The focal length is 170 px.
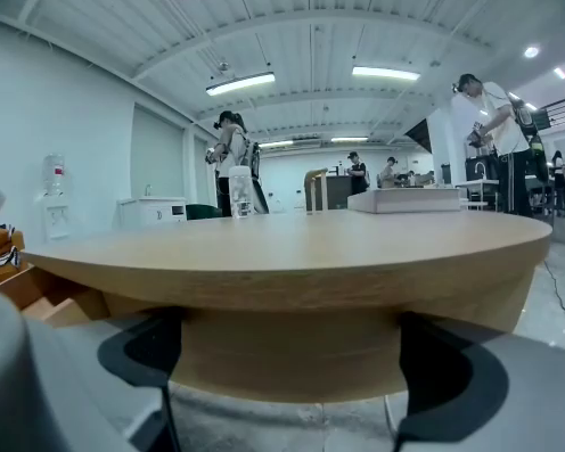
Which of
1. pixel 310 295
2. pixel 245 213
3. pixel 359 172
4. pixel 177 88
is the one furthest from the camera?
pixel 359 172

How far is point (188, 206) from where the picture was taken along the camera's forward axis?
10.013 ft

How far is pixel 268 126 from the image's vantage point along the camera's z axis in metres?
4.705

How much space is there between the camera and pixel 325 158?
495.9cm

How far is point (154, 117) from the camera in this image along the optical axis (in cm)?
262.1

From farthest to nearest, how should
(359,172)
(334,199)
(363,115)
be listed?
1. (363,115)
2. (359,172)
3. (334,199)

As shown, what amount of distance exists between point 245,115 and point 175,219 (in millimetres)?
3105

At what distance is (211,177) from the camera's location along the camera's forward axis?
4749 mm

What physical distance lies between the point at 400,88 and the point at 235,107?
365.1 centimetres

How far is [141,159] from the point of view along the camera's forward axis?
2463 mm

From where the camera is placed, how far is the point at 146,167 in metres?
2.589

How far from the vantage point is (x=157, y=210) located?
219.6cm

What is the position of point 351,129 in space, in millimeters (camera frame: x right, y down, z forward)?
(2044, -2904, 4551)

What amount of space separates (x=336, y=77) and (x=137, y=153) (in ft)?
12.738

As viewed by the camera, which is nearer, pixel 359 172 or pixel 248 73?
pixel 248 73

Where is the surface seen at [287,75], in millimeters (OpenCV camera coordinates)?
(82, -2768, 2583)

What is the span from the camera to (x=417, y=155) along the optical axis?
4.718 meters

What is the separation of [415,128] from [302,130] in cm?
344.5

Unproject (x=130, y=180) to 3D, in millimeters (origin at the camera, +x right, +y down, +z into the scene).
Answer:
(-2464, -745, 2225)

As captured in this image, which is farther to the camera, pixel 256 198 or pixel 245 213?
pixel 256 198

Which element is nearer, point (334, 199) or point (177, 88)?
point (334, 199)

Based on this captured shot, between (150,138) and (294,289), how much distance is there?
3976 millimetres

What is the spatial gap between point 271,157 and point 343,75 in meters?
3.036
